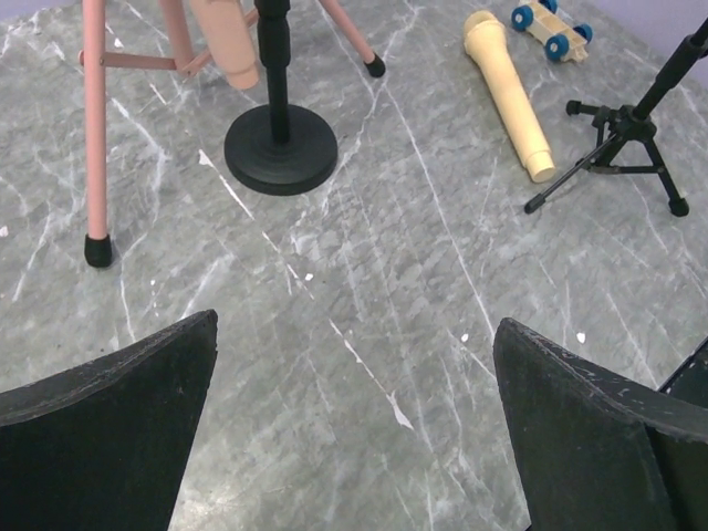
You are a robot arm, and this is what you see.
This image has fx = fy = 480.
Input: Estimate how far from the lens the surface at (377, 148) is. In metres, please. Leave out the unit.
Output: 0.496
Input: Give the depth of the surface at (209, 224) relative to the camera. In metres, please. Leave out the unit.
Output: 0.433
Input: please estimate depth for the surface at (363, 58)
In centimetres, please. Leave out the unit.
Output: 52.4
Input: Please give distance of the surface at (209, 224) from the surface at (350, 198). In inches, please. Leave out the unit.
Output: 5.2
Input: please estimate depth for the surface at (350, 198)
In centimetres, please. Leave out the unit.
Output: 46.2
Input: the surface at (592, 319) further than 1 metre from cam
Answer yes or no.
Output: No.
